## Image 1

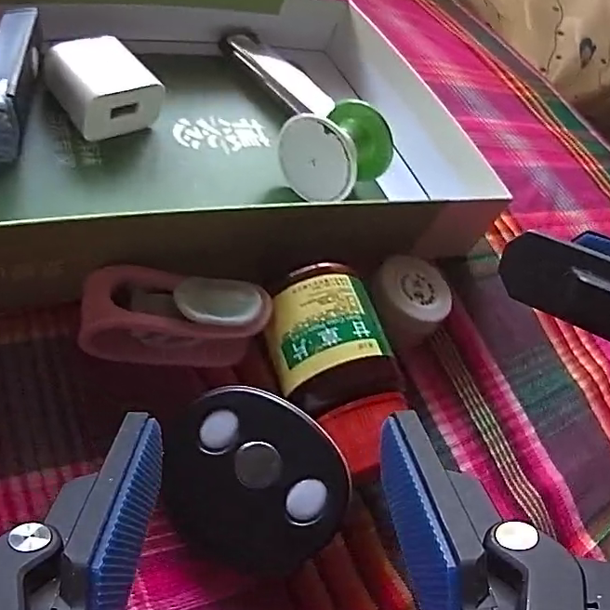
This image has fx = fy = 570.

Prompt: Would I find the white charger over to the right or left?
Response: Left

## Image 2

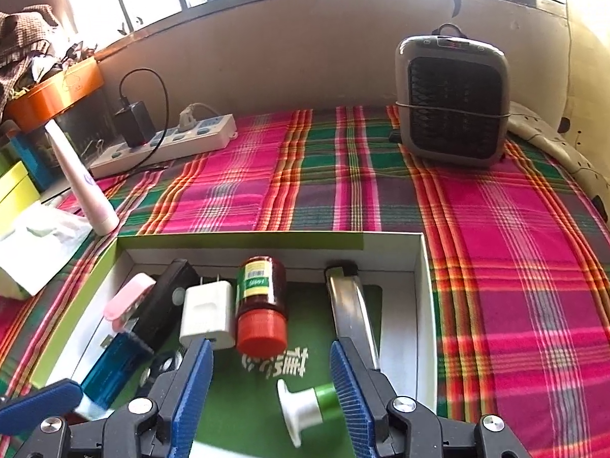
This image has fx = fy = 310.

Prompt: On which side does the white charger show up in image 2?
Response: Left

